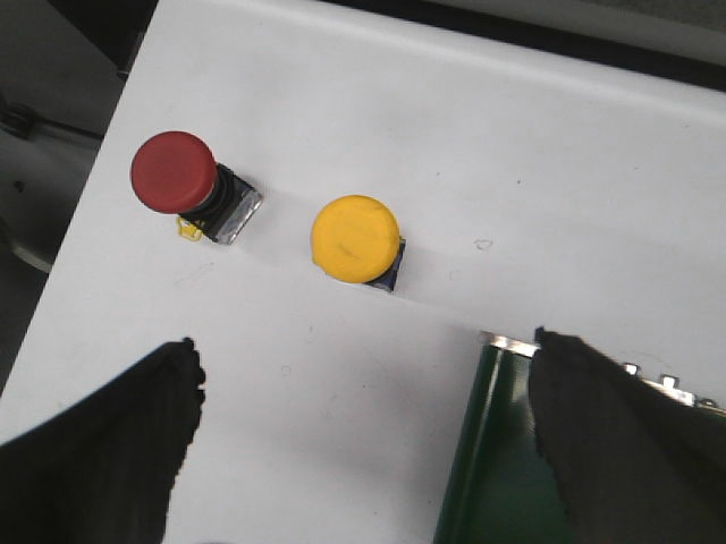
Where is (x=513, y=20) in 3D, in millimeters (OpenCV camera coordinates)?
(84, -128, 316)

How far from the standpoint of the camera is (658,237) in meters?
0.292

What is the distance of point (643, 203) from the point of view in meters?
0.296

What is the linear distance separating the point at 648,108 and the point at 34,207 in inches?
44.55

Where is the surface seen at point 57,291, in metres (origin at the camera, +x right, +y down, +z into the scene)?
(-0.174, 0.026, 0.319)

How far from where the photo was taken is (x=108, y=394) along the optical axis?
0.283 ft

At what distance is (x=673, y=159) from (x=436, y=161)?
0.125 meters

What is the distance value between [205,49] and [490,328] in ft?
0.766

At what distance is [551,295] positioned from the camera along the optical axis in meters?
0.291

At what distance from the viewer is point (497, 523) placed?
21.4 cm

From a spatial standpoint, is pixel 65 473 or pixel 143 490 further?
pixel 143 490

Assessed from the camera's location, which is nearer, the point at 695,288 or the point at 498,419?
the point at 498,419

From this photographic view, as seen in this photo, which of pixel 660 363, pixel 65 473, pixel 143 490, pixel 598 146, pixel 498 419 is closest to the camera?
pixel 65 473

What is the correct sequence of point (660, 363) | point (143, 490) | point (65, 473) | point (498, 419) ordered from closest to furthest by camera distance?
point (65, 473) → point (143, 490) → point (498, 419) → point (660, 363)

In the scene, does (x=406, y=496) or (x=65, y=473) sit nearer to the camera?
(x=65, y=473)

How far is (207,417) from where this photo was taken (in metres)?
0.298

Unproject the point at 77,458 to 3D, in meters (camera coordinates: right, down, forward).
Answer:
(-0.036, 0.026, 0.070)

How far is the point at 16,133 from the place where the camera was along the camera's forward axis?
1111 millimetres

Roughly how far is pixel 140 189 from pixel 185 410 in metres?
0.165

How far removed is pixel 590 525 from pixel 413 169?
237 millimetres

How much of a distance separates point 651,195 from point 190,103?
0.867ft

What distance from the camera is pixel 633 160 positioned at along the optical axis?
11.83 inches

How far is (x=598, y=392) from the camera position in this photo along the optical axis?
0.295ft
